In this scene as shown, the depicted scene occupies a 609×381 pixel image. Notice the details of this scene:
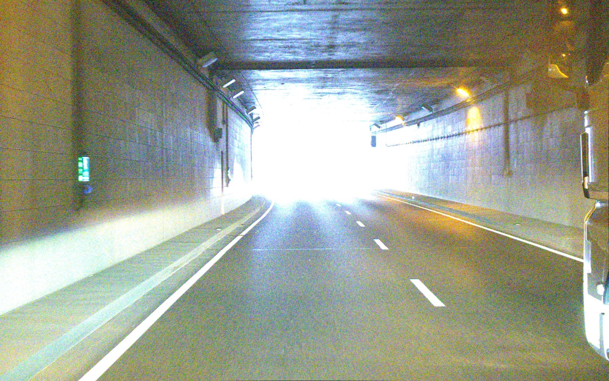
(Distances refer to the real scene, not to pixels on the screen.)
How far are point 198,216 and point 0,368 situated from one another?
18434 millimetres

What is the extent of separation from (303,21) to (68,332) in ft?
46.7

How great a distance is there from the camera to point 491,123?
37620 mm

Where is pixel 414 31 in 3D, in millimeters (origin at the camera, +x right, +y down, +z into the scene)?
(2537, -3474, 24609)

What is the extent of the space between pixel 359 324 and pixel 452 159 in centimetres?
3778

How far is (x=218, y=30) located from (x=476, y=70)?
1249cm

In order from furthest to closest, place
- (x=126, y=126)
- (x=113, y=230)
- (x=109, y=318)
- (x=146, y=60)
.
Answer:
1. (x=146, y=60)
2. (x=126, y=126)
3. (x=113, y=230)
4. (x=109, y=318)

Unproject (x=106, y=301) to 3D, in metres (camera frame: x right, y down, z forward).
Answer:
(-2.08, 1.22, 11.56)

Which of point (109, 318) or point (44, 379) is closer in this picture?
point (44, 379)

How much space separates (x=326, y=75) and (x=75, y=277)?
23.1m

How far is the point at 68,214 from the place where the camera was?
1266cm

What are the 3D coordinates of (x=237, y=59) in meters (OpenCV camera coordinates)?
(-1.81, -3.51, 30.29)

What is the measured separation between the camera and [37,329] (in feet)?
31.3

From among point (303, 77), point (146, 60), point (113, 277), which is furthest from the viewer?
point (303, 77)

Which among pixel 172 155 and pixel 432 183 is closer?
pixel 172 155

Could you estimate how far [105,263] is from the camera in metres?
14.8

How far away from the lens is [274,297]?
13.3 metres

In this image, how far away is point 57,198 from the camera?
1221cm

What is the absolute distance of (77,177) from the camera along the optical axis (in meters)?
13.3

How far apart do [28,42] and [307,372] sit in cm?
485

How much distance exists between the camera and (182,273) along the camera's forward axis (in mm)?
16394

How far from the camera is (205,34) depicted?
2458 cm

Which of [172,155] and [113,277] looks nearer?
[113,277]
